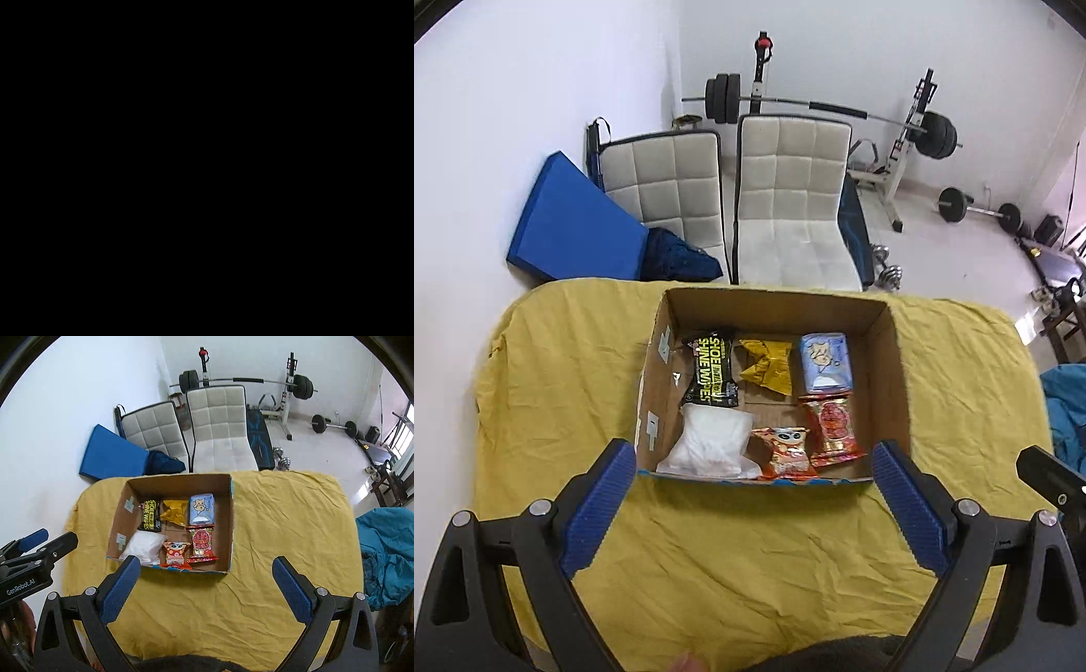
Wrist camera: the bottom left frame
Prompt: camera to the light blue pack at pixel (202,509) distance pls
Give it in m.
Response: 0.444 metres

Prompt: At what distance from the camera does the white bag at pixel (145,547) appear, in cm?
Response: 38.9 centimetres

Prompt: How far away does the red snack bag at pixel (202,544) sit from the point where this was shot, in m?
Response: 0.404 metres

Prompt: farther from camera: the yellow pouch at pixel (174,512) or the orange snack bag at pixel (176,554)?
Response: the yellow pouch

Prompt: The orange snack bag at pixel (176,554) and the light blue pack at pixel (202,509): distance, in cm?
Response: 14.3 centimetres

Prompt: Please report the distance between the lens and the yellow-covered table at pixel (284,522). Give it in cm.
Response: 43.5 centimetres

